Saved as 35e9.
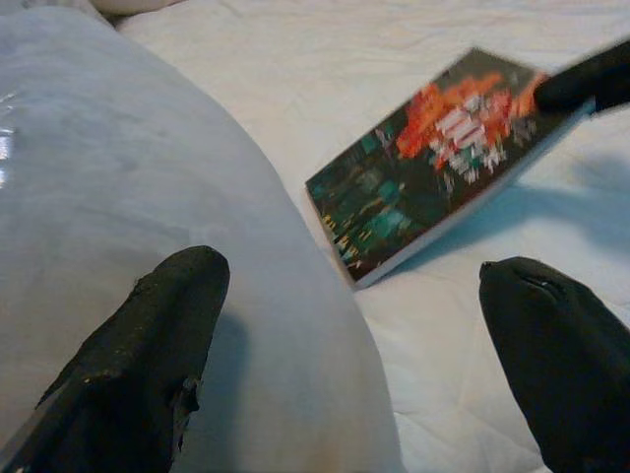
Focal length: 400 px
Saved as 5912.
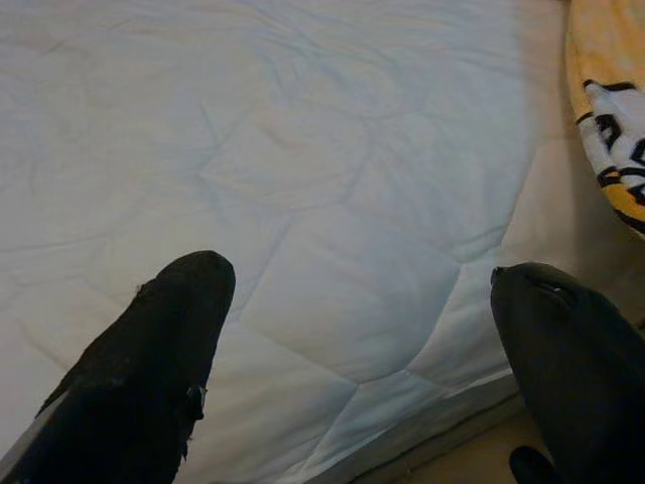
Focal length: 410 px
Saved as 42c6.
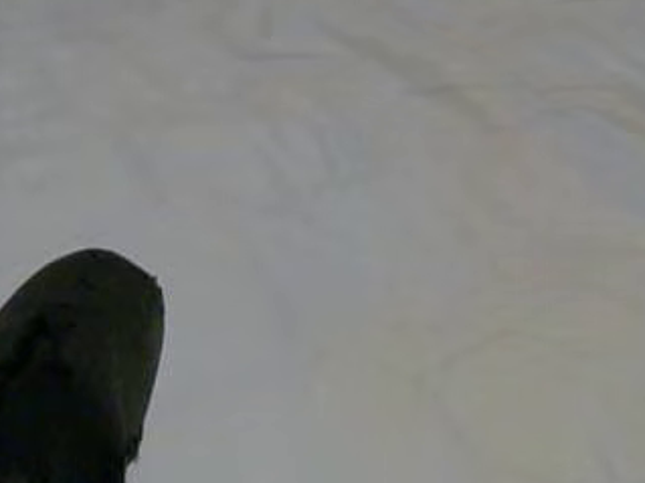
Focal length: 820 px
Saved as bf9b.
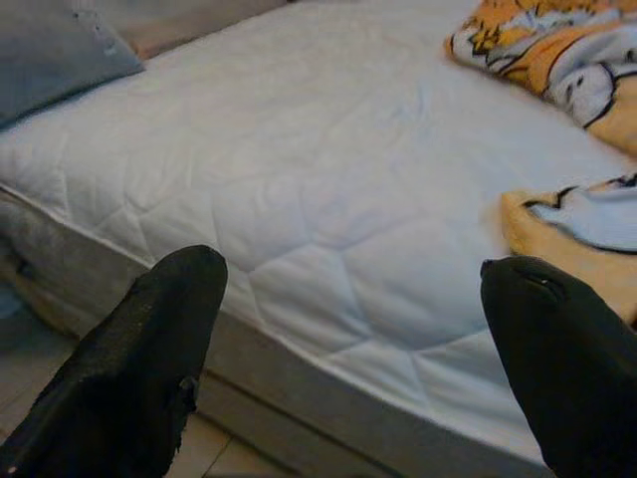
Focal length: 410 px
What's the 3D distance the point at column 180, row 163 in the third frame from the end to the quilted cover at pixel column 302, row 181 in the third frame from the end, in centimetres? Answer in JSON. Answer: {"answer_cm": 10.3}
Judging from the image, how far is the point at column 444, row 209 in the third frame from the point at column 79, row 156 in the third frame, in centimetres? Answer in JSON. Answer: {"answer_cm": 19.4}
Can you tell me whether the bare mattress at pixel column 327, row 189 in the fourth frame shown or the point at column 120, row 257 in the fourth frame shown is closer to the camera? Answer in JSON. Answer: {"answer": "bare mattress at pixel column 327, row 189 in the fourth frame shown"}
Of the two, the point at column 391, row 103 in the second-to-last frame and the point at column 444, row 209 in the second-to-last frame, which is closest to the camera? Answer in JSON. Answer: {"answer": "point at column 444, row 209 in the second-to-last frame"}
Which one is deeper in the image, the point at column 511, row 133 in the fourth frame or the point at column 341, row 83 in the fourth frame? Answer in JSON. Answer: {"answer": "point at column 341, row 83 in the fourth frame"}
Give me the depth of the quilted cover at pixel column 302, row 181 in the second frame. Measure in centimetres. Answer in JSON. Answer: {"answer_cm": 30.7}
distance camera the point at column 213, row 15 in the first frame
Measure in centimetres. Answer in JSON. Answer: {"answer_cm": 85.1}
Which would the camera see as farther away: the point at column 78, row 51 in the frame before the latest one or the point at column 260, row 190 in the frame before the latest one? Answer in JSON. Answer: {"answer": "point at column 78, row 51 in the frame before the latest one"}
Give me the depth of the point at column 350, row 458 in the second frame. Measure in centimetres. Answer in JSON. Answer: {"answer_cm": 32.8}
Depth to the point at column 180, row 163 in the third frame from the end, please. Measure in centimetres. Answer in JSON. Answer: {"answer_cm": 32.7}
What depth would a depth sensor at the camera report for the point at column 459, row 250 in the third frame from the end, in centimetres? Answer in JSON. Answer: {"answer_cm": 28.5}
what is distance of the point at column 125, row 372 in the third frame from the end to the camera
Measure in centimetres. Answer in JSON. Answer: {"answer_cm": 6.0}
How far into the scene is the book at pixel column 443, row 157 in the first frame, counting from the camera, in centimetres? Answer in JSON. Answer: {"answer_cm": 31.7}
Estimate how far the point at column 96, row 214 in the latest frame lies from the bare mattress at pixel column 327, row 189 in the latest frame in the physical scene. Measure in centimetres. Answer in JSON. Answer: {"answer_cm": 35.6}
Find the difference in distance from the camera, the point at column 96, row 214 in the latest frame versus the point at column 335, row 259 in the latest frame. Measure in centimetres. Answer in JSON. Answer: {"answer_cm": 18.1}
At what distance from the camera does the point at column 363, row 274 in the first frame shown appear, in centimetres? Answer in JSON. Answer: {"answer_cm": 31.6}
